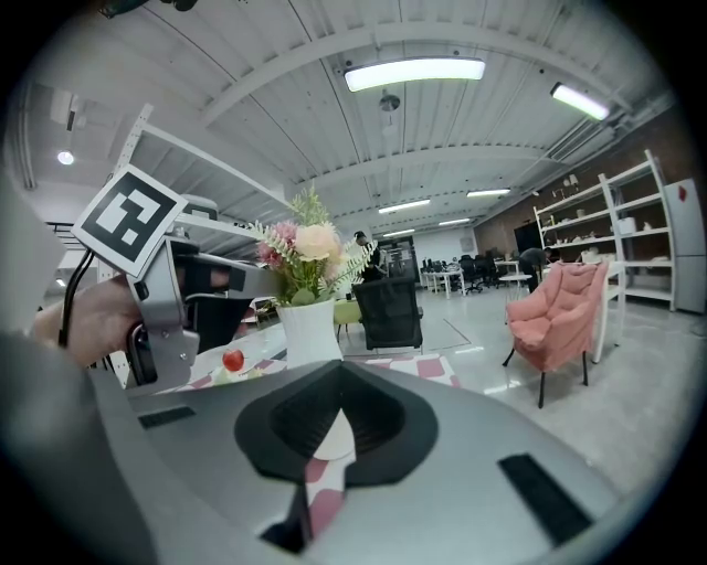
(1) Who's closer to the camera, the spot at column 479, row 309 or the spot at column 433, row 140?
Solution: spot at column 433, row 140
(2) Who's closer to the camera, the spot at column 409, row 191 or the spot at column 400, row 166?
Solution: spot at column 400, row 166
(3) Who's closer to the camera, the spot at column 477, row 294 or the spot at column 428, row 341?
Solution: spot at column 428, row 341
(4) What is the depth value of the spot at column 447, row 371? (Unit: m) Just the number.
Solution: 0.34
